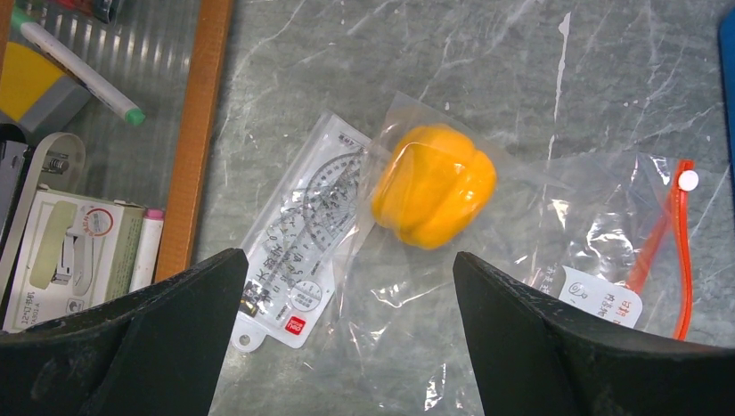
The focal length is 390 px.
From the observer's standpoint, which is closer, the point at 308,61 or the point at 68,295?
the point at 68,295

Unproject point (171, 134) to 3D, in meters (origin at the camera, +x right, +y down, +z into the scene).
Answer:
(-0.147, -0.055, 0.286)

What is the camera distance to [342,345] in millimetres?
310

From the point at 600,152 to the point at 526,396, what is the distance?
1.085 feet

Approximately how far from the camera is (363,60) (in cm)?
31.7

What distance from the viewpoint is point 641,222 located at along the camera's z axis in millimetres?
354

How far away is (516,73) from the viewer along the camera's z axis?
1.107ft

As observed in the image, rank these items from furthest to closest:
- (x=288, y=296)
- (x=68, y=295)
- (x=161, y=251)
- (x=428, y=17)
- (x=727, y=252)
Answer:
(x=727, y=252), (x=428, y=17), (x=288, y=296), (x=161, y=251), (x=68, y=295)

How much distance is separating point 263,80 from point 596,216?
0.312m

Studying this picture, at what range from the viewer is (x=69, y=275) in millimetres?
229

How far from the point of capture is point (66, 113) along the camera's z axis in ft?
0.843

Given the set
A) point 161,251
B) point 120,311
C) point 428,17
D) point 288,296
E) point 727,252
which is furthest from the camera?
point 727,252

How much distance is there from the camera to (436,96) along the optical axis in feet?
1.069

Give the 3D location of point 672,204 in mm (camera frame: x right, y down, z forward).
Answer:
(239, -3, 301)

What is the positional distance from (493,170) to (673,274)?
0.782 feet

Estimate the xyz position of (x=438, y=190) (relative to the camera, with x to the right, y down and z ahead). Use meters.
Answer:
(0.047, -0.012, 0.256)

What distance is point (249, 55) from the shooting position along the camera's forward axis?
0.302 meters

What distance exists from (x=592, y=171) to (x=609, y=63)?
10.1 centimetres

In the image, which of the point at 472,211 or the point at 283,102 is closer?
the point at 472,211

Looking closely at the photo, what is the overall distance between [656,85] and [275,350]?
415mm

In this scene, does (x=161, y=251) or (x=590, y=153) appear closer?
(x=161, y=251)

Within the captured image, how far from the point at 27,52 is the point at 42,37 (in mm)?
16

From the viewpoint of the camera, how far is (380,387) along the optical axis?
314 millimetres
